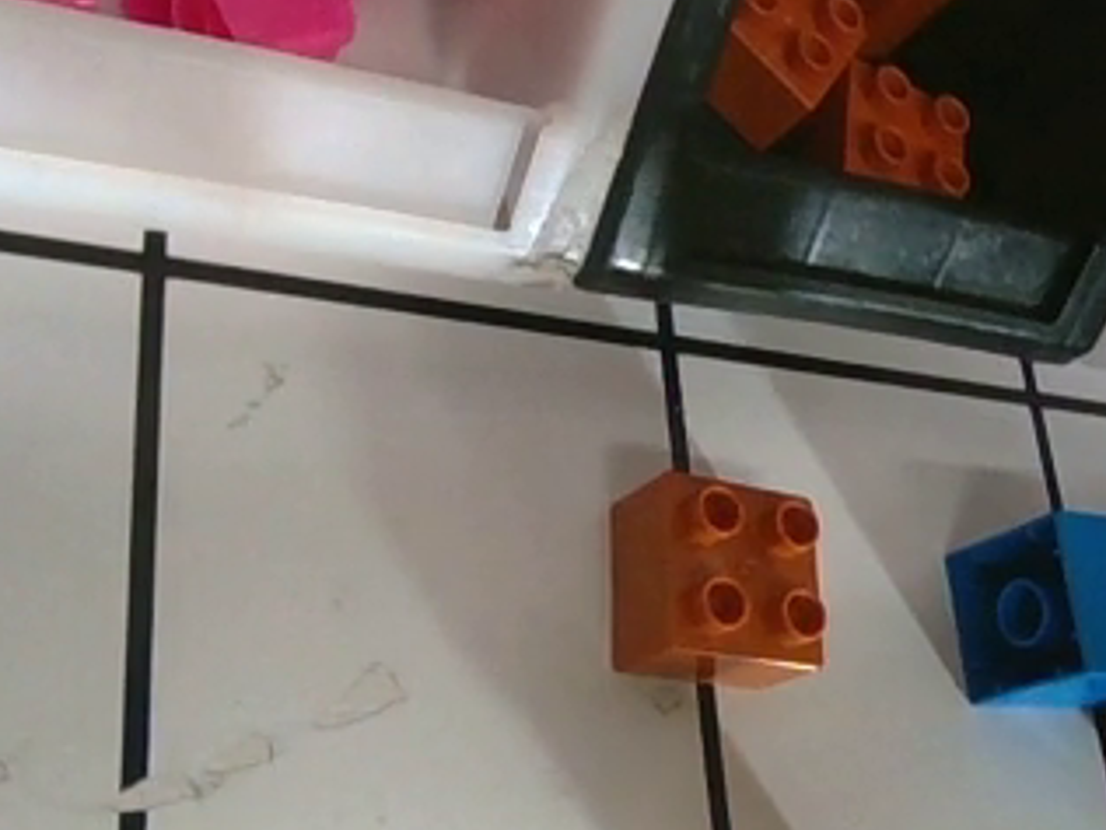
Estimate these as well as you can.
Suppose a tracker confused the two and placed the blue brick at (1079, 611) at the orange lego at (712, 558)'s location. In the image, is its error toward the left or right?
left
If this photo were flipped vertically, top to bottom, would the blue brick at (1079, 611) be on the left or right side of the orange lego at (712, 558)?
right
